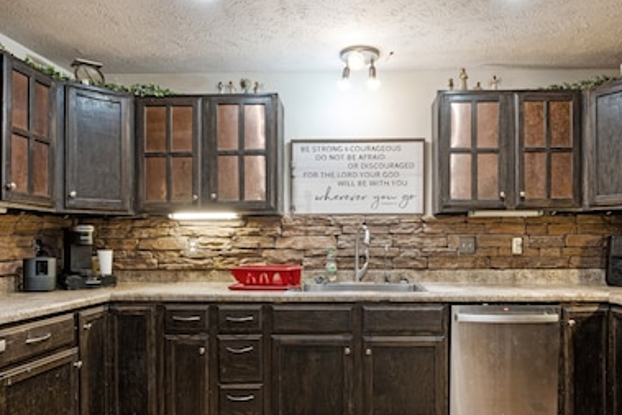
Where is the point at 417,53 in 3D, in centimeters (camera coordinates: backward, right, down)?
(-346, 70, -100)

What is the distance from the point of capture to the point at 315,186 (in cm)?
382

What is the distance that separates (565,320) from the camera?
9.55ft

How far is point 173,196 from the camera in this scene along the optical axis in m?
3.57

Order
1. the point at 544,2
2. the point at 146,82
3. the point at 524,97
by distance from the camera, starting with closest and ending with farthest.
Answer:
the point at 544,2, the point at 524,97, the point at 146,82

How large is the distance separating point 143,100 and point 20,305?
1610 millimetres

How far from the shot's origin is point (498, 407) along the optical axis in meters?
2.90

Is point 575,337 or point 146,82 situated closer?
point 575,337

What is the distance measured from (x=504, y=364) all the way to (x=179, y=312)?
1.94 metres

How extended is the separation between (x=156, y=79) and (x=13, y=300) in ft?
6.28

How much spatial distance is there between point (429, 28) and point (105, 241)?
105 inches

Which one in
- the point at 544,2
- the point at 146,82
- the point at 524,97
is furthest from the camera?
the point at 146,82

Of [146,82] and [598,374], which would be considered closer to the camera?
[598,374]

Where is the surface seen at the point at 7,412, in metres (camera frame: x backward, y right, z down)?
(-2.29, -1.31, 0.89)

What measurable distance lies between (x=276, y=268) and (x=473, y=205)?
135 centimetres

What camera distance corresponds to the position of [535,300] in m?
2.92

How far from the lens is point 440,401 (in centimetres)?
294

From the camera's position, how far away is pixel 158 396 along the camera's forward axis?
3.10m

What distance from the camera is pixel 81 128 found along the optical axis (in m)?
3.39

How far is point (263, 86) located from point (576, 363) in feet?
9.17

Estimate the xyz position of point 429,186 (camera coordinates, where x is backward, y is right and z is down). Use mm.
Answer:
(-3733, 858, -147)

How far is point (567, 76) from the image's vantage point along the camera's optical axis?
12.2ft

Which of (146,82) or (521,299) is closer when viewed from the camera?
(521,299)
